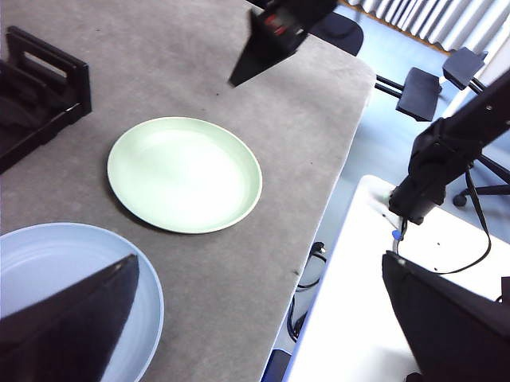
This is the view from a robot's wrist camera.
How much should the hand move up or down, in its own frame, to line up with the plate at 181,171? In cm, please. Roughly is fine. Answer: Move 8 cm down.
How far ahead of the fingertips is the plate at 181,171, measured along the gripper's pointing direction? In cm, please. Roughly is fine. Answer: Roughly 37 cm.
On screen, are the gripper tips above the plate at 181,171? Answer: No.
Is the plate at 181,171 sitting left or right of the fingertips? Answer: Left, judging by the image.
